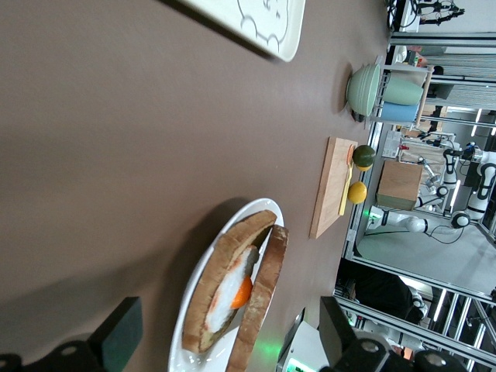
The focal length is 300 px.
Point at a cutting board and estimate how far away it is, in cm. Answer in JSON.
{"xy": [335, 170], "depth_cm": 72.3}
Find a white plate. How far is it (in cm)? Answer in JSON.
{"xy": [183, 360], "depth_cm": 27.0}
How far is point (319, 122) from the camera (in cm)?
56.1
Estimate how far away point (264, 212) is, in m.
0.32
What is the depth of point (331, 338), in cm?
12.6
